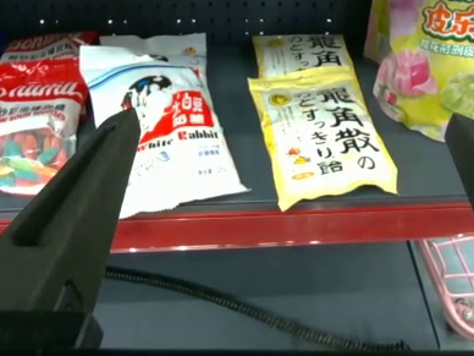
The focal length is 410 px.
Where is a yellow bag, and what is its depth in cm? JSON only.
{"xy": [330, 155], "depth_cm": 38.4}
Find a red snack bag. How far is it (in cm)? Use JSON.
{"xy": [20, 148], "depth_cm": 38.0}
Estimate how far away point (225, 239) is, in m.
0.367
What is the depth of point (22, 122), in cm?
39.2
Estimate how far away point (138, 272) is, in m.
0.683
